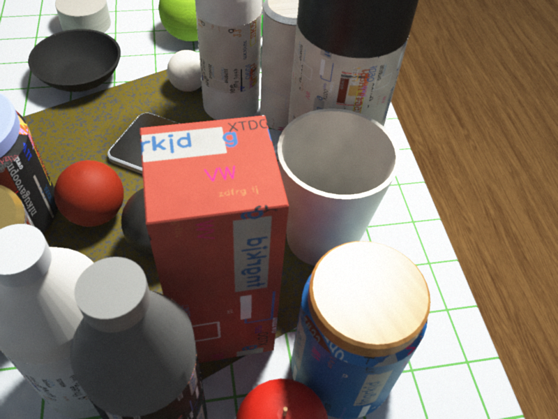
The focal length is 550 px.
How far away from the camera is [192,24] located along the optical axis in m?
0.61

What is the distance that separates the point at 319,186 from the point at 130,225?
0.16 meters

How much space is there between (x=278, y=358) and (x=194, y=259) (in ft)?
0.51

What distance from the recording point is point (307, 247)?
44.9cm

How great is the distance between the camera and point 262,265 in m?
0.32

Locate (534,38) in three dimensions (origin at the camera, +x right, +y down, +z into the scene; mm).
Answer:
(967, -645, 2078)

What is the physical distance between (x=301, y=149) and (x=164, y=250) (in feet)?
0.62

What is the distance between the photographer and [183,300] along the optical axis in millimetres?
334

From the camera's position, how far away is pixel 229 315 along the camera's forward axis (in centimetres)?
36.3

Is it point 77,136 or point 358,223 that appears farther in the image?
point 77,136

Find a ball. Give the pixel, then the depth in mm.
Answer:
(185,70), 566 mm

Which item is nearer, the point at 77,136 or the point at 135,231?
the point at 135,231

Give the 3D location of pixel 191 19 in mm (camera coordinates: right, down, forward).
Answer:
(-97, -210, 610)

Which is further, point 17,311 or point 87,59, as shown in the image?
point 87,59

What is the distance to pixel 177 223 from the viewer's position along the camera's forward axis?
0.27m

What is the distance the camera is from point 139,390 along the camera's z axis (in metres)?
0.26

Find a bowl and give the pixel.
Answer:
(74,59)

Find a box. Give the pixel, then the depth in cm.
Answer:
(217, 229), 28.3 cm

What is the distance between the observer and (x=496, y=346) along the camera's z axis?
1307mm

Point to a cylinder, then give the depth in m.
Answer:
(84, 15), 0.624 m

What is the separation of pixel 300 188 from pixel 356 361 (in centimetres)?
12.7
